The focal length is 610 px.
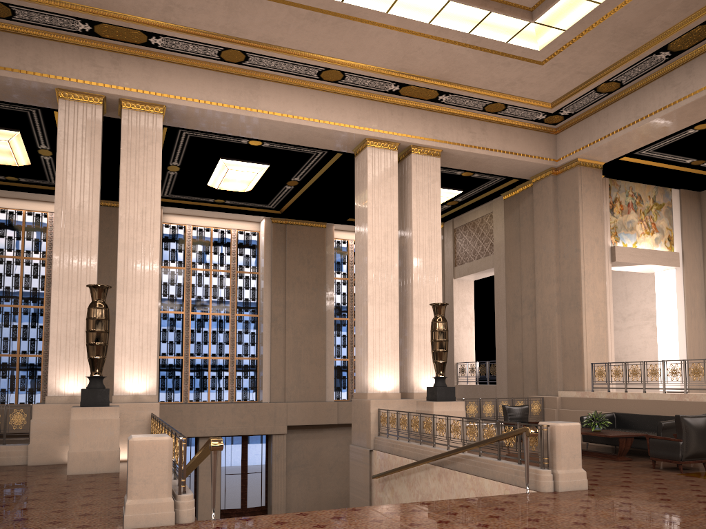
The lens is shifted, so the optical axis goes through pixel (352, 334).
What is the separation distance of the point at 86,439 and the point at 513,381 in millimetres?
10618

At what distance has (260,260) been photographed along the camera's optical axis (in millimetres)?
19031

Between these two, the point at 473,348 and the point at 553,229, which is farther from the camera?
the point at 473,348

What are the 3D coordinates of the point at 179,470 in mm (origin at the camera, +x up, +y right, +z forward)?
(-1289, -1643, 5754)

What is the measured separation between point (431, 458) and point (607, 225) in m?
8.91

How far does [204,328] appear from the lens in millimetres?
18334

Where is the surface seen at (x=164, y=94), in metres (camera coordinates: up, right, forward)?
(4.32, -3.40, 10.94)

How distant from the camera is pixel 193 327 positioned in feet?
59.7

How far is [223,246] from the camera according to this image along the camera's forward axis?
18721mm

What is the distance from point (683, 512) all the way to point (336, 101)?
31.5ft

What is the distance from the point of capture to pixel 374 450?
11719mm

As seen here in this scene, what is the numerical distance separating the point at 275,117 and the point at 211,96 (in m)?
1.24

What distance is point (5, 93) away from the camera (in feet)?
34.8

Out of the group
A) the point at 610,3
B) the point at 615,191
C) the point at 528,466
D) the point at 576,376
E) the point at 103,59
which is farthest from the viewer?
the point at 615,191

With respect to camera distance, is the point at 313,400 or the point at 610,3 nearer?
the point at 610,3

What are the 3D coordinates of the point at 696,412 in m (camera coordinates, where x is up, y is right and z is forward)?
(-1.36, 5.96, 10.53)

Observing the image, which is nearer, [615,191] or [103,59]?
[103,59]

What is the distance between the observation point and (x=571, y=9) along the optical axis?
386 inches

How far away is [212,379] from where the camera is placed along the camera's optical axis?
18307 mm

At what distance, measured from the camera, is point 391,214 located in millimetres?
12692

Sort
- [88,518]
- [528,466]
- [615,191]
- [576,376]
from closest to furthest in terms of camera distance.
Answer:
[88,518], [528,466], [576,376], [615,191]

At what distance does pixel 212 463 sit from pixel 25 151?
11065 millimetres

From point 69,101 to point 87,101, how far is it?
0.29 metres
